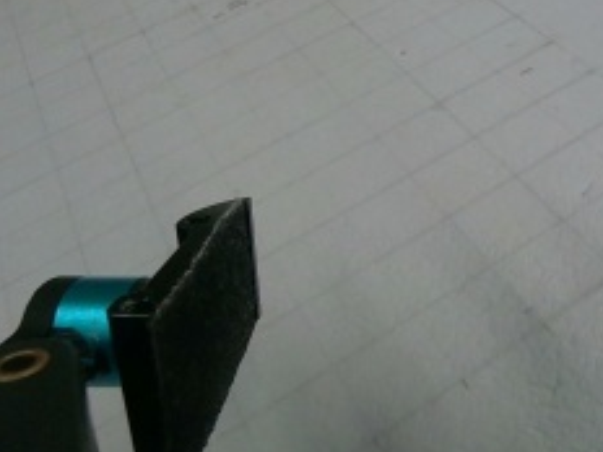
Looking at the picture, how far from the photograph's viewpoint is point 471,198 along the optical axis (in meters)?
0.15

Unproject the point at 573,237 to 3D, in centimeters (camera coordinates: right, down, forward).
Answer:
(7.0, 0.3, 13.9)

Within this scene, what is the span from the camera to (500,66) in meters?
0.18

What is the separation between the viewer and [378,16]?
0.700ft

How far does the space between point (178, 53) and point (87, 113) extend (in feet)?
0.14

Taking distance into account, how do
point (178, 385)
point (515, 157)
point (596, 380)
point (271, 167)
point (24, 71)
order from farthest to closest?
point (24, 71) > point (271, 167) > point (515, 157) > point (596, 380) > point (178, 385)

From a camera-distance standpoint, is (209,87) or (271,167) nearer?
(271,167)

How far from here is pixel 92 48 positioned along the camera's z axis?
0.25m

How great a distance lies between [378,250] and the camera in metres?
0.15

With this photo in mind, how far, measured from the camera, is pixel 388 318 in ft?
0.46

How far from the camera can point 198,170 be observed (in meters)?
0.19

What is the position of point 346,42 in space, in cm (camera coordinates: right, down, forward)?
(1.7, -6.8, 20.9)

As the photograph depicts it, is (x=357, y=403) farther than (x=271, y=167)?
No

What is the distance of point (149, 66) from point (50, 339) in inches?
7.00

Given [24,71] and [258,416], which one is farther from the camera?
[24,71]

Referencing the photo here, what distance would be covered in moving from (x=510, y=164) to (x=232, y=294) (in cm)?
9.8

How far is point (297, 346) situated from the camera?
142 millimetres

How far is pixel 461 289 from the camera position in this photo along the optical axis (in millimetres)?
139

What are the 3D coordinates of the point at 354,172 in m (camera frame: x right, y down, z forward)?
(0.017, -0.016, 0.171)

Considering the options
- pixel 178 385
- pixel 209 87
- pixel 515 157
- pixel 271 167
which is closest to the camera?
pixel 178 385

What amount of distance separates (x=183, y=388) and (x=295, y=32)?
6.85 inches

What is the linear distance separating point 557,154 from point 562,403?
0.239 ft

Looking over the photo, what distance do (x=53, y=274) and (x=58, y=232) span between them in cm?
1.6
